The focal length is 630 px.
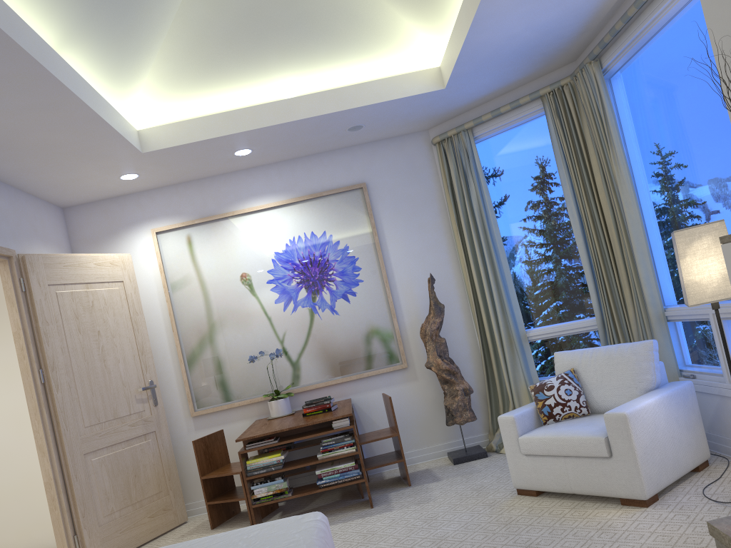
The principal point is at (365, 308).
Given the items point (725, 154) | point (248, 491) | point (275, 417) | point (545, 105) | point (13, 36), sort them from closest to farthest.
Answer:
1. point (13, 36)
2. point (725, 154)
3. point (248, 491)
4. point (545, 105)
5. point (275, 417)

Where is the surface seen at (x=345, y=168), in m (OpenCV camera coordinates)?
(-0.16, -1.08, 4.91)

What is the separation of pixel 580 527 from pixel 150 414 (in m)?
3.03

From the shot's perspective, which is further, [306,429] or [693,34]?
[306,429]

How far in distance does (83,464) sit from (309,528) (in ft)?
8.33

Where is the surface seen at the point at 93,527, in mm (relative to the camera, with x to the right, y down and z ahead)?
(-1702, 1374, 3951)

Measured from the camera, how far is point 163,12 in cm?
350

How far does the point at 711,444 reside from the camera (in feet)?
11.6

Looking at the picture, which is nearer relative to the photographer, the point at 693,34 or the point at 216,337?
the point at 693,34

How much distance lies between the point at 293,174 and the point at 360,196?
1.81 ft

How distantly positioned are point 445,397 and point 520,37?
8.10 feet

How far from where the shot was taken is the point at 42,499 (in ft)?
15.5

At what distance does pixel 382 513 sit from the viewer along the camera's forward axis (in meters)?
3.76

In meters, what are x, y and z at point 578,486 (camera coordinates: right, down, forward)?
(1.07, 0.90, 3.18)

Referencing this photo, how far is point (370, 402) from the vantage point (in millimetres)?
4844

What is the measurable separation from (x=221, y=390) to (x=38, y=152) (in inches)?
81.6

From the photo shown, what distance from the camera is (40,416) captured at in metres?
3.85

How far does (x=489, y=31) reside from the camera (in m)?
3.39

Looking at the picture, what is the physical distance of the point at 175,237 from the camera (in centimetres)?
484

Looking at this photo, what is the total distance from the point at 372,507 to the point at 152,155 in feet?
8.71

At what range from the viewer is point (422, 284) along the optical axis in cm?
489

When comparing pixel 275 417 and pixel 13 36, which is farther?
pixel 275 417

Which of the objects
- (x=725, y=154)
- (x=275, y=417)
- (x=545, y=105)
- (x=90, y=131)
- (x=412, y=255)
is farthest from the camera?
(x=412, y=255)
